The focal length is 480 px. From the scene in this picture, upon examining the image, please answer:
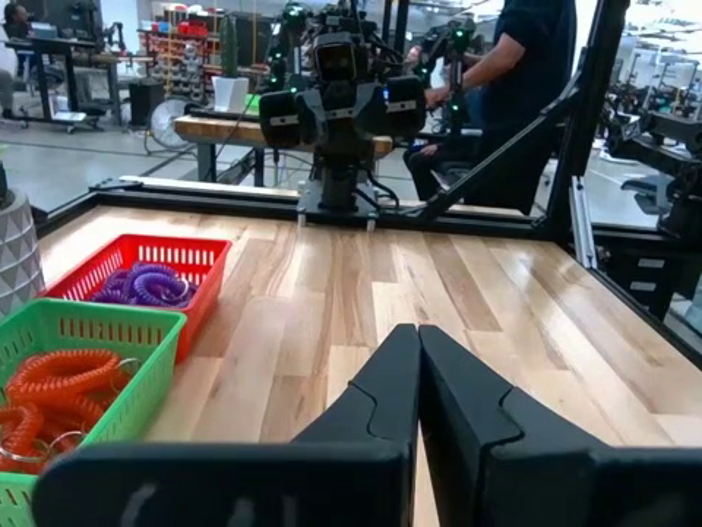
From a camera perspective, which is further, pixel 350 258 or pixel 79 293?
pixel 350 258

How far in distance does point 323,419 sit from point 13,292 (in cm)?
36.2

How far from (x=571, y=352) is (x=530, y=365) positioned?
0.057 metres

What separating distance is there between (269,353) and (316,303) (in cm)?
10.4

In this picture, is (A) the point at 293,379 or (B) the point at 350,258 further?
(B) the point at 350,258

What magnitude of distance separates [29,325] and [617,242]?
2.640ft

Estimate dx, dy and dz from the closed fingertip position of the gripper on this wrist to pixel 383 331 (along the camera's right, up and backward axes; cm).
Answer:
(1.6, -4.7, -35.7)

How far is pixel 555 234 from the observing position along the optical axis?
30.10 inches

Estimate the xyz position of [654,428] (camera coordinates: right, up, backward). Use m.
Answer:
(0.241, -0.131, -0.356)

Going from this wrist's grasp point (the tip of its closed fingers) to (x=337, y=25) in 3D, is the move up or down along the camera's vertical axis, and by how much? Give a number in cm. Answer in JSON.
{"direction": "up", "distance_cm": 29.4}

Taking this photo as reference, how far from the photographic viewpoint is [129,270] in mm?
481

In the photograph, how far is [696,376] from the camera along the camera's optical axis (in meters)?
0.427

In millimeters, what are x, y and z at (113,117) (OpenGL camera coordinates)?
(-2095, 1288, -4322)

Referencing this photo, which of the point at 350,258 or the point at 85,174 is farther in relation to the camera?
the point at 85,174

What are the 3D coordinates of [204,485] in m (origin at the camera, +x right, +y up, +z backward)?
(-0.011, -0.016, -0.035)

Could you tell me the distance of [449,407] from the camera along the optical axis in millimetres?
74

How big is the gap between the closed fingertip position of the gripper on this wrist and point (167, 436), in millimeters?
266

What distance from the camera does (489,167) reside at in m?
0.749

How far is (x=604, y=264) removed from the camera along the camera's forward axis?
2.566 ft

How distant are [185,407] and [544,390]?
0.949ft

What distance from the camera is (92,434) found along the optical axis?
0.245 meters

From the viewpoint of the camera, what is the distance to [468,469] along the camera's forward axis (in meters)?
0.067

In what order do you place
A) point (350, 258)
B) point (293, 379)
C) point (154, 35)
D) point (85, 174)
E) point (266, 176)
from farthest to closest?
1. point (154, 35)
2. point (85, 174)
3. point (266, 176)
4. point (350, 258)
5. point (293, 379)

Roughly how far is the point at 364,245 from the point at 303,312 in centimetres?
21.9

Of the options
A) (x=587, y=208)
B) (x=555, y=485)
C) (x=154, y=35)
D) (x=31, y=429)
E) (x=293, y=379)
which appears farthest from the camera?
(x=154, y=35)

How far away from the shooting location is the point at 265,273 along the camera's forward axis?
57.1 centimetres

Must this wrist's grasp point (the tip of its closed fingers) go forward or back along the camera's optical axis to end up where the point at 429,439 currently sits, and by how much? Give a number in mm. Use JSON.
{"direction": "back", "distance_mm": 21}
